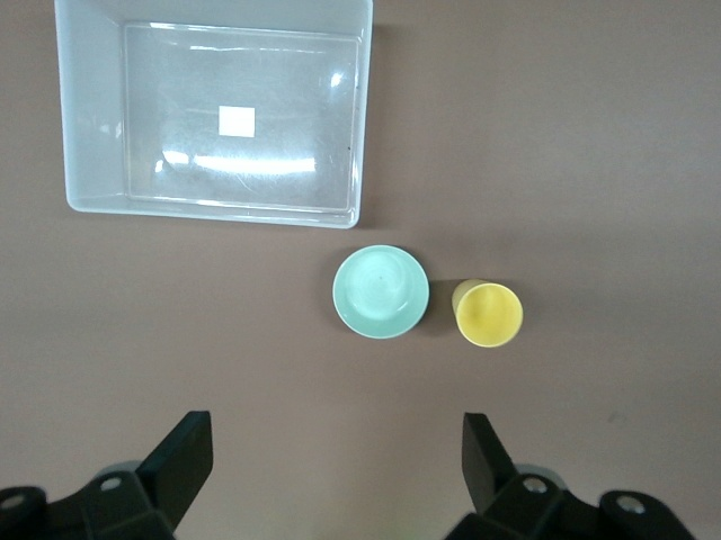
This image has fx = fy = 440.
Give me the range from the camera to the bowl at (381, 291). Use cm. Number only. 59.1
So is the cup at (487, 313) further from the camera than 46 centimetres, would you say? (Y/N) Y
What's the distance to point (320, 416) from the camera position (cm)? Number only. 62.3
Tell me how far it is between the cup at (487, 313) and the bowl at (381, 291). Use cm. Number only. 14.2
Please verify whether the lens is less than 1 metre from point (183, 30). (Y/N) Y
